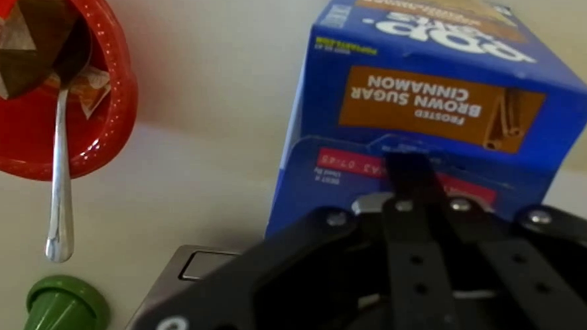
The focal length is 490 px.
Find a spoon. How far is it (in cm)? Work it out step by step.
Pixel: (60, 195)
Edges: (53, 261), (75, 23)
Size in the image = sqrt((75 - 53)^2 + (261 - 23)^2) = 239 px
Physical size: about 14.6 cm
Depth = focal length * physical size / size in the image = 490 * 14.6 / 239 = 29.9 cm
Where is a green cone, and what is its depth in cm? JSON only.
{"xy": [62, 317], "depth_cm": 39.5}
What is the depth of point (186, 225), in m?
0.366
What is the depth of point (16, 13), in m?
0.281
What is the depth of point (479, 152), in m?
0.159
